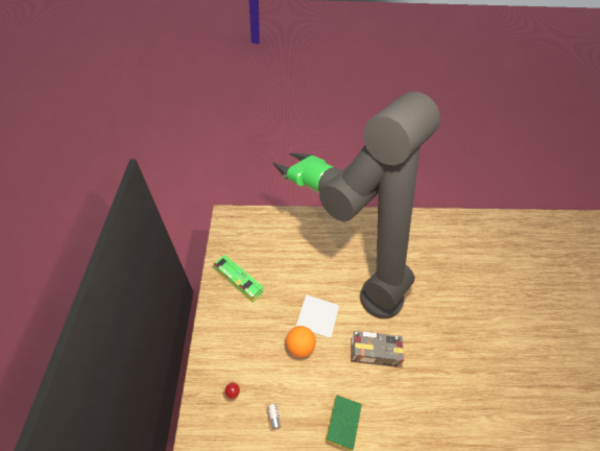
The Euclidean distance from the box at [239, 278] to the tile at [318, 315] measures 0.264 meters.
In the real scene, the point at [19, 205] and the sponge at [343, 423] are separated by 2.395 meters, point to point.
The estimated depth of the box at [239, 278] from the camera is 1.050 meters.
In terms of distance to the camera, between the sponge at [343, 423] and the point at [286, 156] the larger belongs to the point at [286, 156].
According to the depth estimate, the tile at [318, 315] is 1.034 meters from the camera.
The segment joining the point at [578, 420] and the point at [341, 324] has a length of 0.632 meters.
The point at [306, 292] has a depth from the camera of 1.078 meters.
